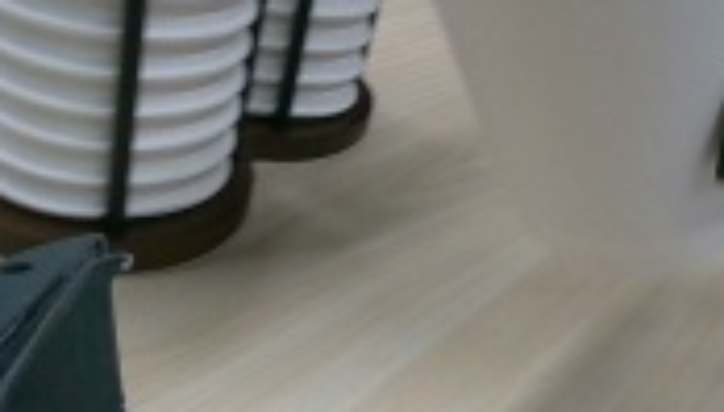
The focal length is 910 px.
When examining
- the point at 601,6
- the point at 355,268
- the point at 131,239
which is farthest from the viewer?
the point at 355,268

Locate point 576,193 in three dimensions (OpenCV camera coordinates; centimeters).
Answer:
(4.3, -0.2, 18.1)

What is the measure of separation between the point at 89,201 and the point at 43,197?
0.045ft

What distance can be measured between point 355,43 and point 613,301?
0.471 ft

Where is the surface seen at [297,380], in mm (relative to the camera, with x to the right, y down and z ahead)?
(-18, 50, 256)

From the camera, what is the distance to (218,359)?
0.846 ft

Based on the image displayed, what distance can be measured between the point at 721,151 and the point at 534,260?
0.566 ft

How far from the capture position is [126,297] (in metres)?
0.27

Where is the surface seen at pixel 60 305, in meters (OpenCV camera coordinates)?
(-0.028, 0.009, 0.085)

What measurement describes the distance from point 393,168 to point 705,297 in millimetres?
134

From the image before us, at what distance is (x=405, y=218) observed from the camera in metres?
0.34

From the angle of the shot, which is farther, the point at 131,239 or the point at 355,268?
the point at 355,268

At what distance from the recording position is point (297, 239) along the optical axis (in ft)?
1.04

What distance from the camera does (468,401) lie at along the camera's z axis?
0.26 metres

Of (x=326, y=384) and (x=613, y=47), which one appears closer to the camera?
(x=613, y=47)

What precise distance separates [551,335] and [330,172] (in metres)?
0.11

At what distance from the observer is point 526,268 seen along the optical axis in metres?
0.33

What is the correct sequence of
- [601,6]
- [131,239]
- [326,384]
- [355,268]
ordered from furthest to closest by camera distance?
[355,268]
[131,239]
[326,384]
[601,6]

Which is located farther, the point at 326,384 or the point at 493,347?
the point at 493,347

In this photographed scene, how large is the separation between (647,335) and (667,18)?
18.8cm

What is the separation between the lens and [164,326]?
0.27 meters

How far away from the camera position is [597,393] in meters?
0.28

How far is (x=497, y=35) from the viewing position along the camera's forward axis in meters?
0.16
